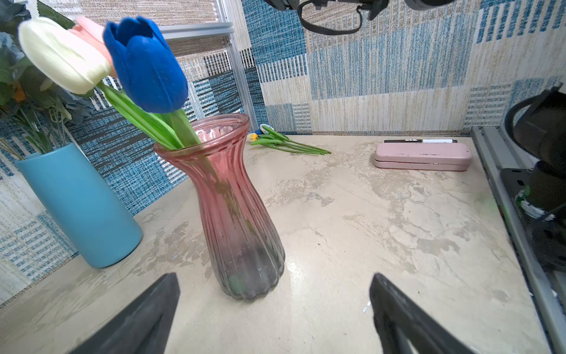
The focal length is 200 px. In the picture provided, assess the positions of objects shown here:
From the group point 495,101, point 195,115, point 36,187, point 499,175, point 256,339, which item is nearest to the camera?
point 256,339

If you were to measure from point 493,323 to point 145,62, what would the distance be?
0.358 m

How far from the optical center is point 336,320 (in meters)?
0.229

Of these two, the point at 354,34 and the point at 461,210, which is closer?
the point at 461,210

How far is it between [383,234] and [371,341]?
0.144 meters

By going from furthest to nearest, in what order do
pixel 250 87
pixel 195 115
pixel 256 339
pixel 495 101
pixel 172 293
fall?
pixel 250 87 > pixel 195 115 > pixel 495 101 > pixel 256 339 > pixel 172 293

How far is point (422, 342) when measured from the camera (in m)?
0.066

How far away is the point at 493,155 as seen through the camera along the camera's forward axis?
1.332 ft

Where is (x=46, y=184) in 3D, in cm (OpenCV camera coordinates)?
(-35.3, 2.1, 30.9)

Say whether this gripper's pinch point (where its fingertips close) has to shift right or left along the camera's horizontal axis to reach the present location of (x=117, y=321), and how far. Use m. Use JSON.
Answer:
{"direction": "left", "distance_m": 0.049}

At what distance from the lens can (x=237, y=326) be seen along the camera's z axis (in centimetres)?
24.9

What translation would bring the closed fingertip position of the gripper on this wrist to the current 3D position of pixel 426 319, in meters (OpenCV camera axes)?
(0.053, -0.004, -0.027)

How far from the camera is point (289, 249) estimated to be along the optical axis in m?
0.327

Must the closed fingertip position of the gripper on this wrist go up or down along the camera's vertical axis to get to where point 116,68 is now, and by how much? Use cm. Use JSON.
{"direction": "up", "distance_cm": 9.9}

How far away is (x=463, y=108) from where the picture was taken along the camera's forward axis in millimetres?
508

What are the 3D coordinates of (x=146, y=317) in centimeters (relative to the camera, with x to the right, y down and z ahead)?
(-4.4, 4.8, 6.9)

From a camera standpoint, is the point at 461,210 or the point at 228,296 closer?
the point at 228,296

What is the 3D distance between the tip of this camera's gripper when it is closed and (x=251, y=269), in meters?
0.168

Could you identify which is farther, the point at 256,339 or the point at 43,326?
the point at 43,326

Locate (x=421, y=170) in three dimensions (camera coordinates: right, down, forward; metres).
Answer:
(0.317, -0.001, 0.416)

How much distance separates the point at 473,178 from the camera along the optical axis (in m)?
0.367

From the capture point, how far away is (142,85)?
0.338ft

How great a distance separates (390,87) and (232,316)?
2.112 ft

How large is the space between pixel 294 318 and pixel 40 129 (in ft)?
1.616

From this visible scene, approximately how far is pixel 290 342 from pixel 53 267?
1.821ft

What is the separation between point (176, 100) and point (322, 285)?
26.7 centimetres

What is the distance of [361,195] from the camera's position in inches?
15.51
